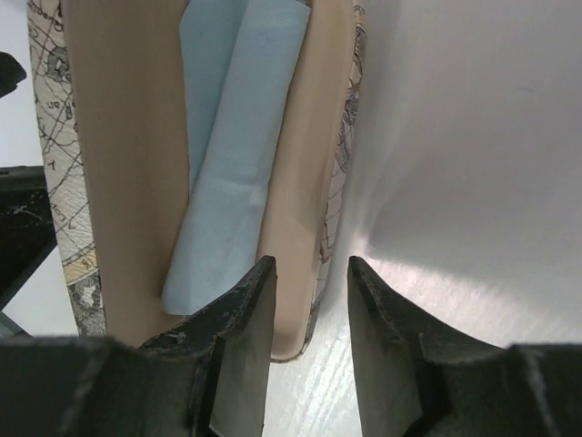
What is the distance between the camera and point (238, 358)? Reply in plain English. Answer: Point (238, 358) is at a depth of 7.4 centimeters.
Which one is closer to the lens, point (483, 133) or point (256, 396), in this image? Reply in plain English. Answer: Between point (256, 396) and point (483, 133), the nearer to the camera turns out to be point (256, 396).
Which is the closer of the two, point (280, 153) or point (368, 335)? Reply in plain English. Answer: Weighing point (280, 153) against point (368, 335) for camera distance, the nearer is point (368, 335).
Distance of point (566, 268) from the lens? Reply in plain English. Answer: Point (566, 268) sits 12.0 centimeters from the camera.
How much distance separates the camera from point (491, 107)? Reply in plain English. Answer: Relative to the camera, point (491, 107) sits at a depth of 11.6 centimeters.
